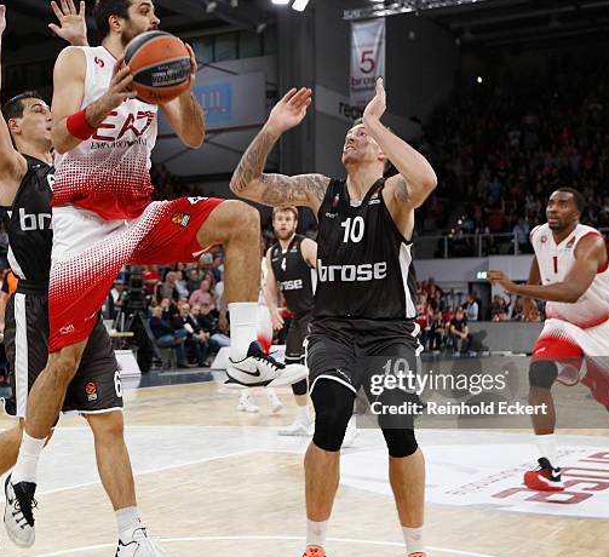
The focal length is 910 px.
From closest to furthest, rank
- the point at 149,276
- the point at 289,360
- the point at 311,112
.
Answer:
1. the point at 289,360
2. the point at 149,276
3. the point at 311,112

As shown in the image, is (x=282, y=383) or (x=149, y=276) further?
(x=149, y=276)

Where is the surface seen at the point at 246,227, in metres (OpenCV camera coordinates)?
(-0.25, -0.22, 3.86)

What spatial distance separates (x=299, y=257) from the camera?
336 inches

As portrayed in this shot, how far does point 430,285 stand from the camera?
24779mm

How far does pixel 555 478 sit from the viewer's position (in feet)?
19.4

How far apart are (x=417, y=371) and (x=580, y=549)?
1336mm

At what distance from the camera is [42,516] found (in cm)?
506

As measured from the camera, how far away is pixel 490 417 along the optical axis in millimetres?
10324

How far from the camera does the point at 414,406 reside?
12.5ft

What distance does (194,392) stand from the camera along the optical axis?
12685 millimetres

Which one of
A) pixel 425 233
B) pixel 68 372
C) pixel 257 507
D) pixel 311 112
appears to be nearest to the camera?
pixel 68 372

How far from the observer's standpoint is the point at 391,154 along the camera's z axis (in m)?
3.79

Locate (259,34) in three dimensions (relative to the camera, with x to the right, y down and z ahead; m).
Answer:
(-1.20, -6.53, 24.32)

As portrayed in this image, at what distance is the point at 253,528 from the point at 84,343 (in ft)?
5.26

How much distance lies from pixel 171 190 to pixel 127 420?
48.1 feet

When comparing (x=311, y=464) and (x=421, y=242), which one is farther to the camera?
(x=421, y=242)

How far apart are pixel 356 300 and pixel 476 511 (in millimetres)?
1930

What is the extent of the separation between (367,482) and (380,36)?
1585 cm

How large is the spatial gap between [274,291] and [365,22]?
45.2 feet

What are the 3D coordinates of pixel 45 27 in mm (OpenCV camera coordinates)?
(-7100, -6884, 24816)

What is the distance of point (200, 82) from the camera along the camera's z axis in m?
24.2

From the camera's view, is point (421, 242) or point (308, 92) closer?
point (308, 92)
